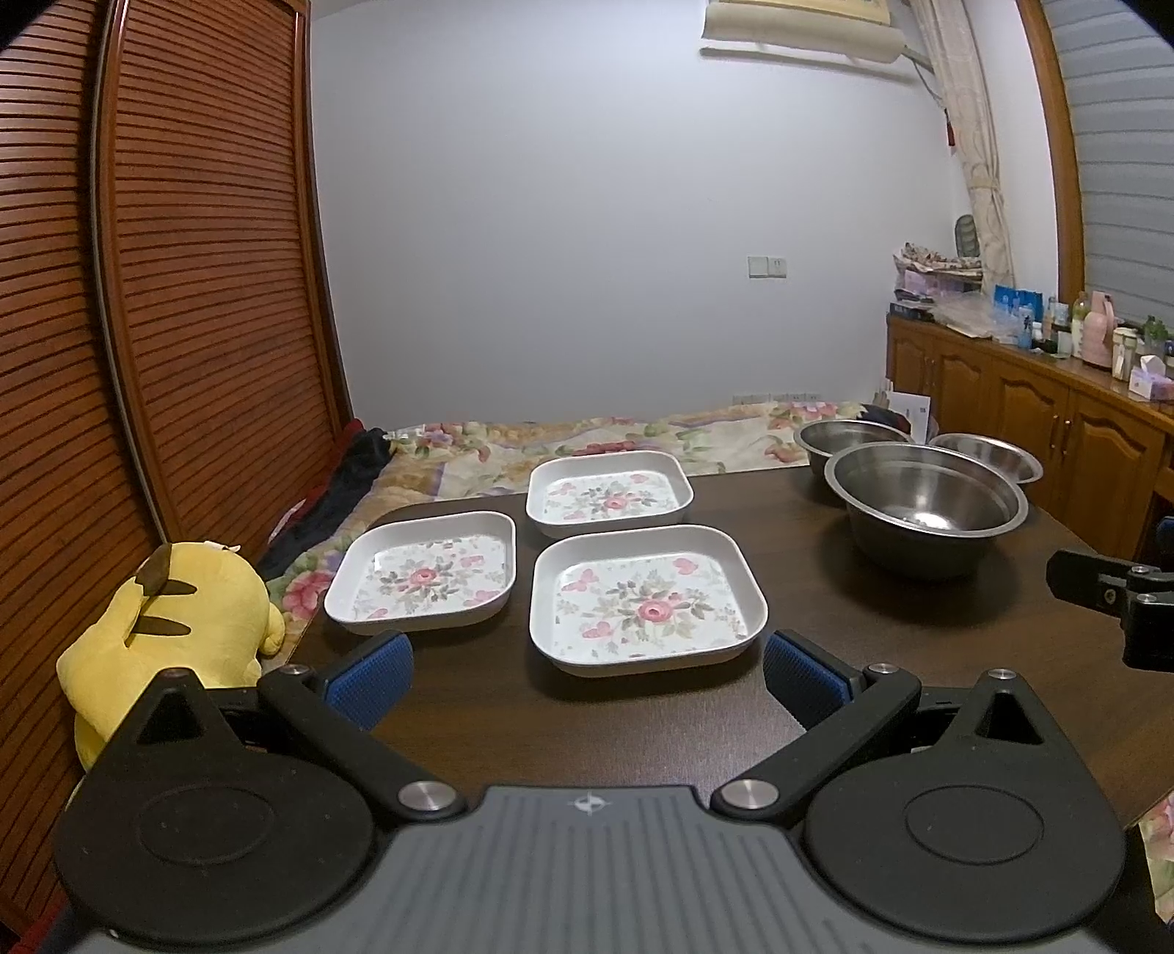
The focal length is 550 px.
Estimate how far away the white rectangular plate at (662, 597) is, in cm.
37.2
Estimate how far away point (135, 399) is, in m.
0.618
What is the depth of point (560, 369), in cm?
228.8
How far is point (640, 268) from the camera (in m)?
2.103
